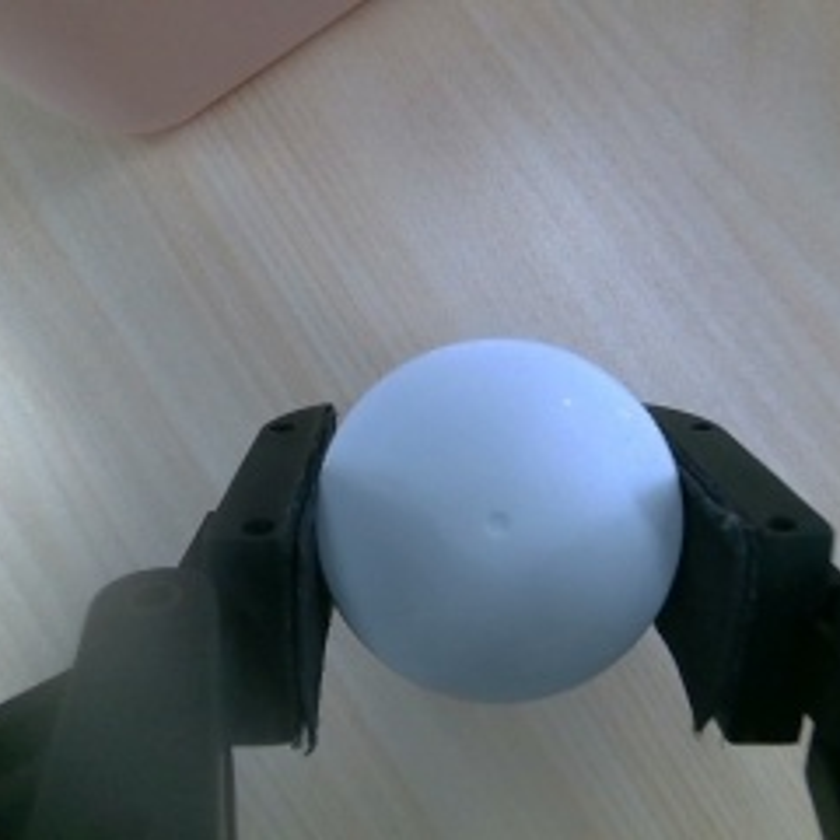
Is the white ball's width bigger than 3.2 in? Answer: nope
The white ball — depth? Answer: The depth is 3 in.
